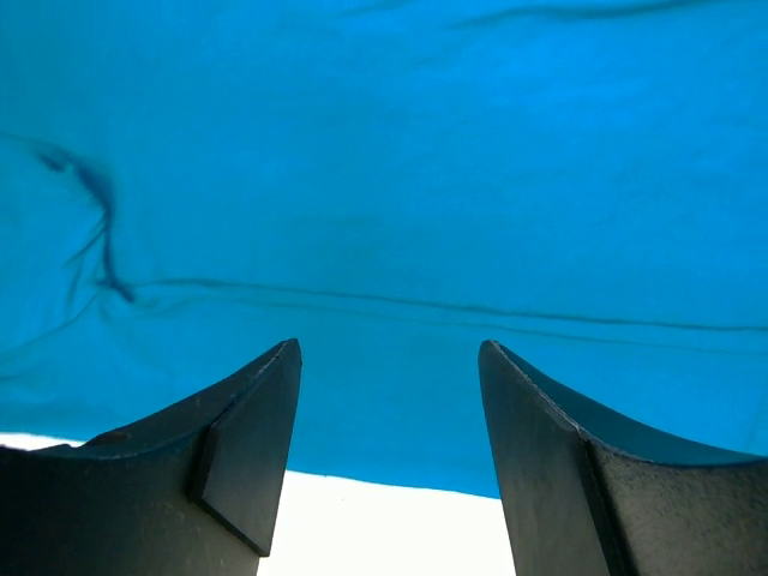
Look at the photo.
### tool tip to the blue cloth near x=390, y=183, distance please
12.3 centimeters.

